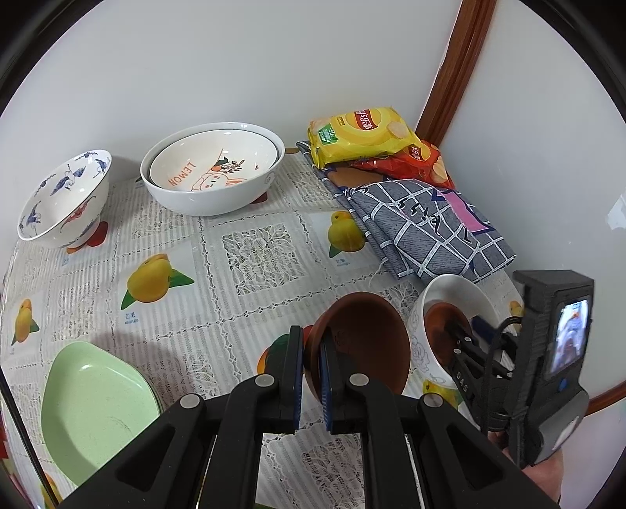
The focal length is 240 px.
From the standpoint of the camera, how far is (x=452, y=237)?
0.32 m

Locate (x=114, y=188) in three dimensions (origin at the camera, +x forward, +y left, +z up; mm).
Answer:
(291, 332, 144)

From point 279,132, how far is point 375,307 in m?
0.40

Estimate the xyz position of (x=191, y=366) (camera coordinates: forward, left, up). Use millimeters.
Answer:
(189, 107, -85)

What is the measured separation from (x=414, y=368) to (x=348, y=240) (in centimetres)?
17.6

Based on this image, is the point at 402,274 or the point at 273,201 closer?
the point at 402,274

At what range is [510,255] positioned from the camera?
298 mm

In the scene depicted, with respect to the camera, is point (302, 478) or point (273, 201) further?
point (273, 201)

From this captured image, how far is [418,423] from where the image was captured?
60 mm

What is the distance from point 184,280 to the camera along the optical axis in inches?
9.10

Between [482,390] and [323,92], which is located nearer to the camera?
[482,390]

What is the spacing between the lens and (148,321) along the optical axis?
0.20 m

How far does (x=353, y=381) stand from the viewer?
0.247 feet

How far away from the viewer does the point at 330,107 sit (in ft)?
1.28

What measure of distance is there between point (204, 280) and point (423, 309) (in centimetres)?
21.7

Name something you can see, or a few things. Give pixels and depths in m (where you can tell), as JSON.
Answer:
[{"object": "brown clay bowl", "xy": [367, 340], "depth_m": 0.134}, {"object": "green dish", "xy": [93, 407]}, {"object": "white bowl", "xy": [454, 289], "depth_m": 0.234}, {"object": "blue-patterned bowl", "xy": [63, 195]}]

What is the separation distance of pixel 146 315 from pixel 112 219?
17.9 centimetres

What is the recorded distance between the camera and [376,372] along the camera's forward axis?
12.6 centimetres
